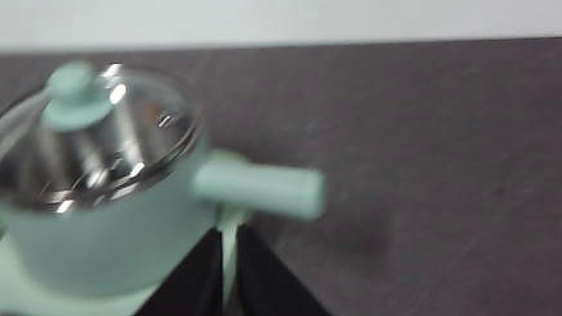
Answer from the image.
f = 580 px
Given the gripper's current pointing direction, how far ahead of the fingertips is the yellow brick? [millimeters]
not in frame
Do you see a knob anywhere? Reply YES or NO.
YES
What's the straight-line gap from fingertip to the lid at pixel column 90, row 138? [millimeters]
273
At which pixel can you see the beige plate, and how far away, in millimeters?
not in view
